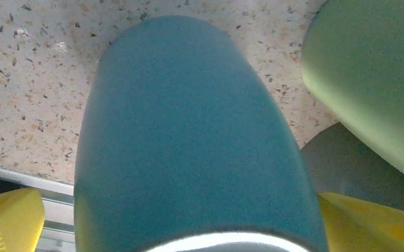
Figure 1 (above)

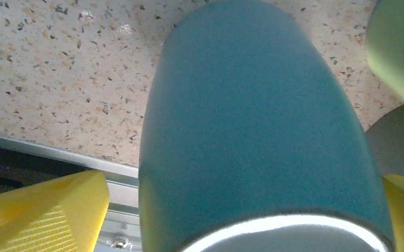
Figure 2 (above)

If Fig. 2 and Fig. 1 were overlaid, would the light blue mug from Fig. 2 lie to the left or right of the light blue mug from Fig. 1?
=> right
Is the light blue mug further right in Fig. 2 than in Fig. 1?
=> yes
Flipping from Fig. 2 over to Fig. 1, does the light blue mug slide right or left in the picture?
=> left
